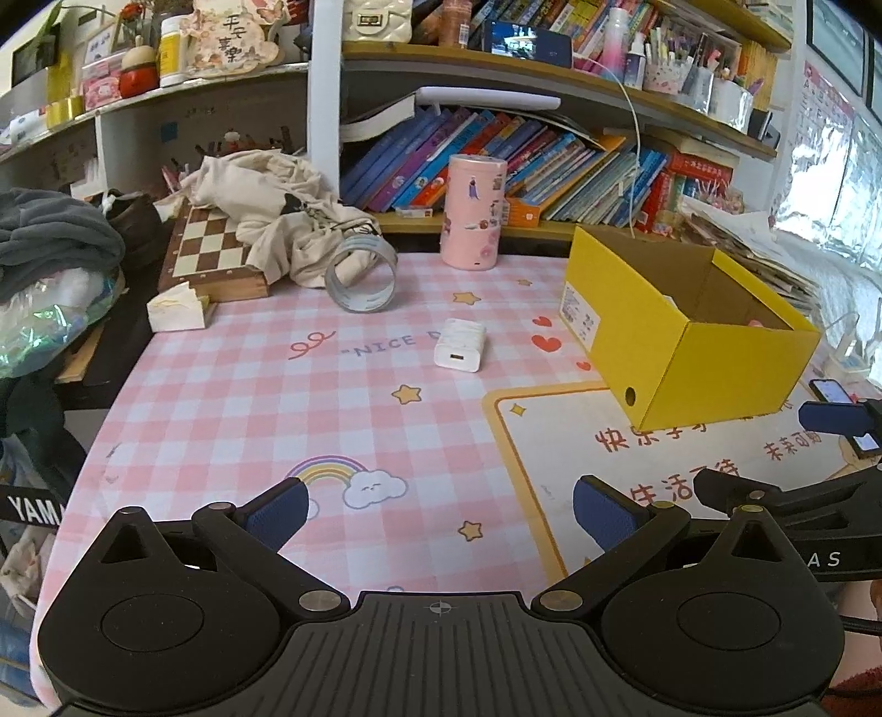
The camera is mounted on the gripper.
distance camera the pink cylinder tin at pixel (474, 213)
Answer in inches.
21.5in
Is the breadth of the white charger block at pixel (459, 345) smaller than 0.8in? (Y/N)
N
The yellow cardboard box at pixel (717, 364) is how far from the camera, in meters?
0.310m
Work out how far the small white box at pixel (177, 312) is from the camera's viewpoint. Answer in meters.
0.413m
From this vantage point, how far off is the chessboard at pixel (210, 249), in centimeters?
46.0cm
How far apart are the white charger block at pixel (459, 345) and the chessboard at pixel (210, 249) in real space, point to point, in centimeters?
35.6cm
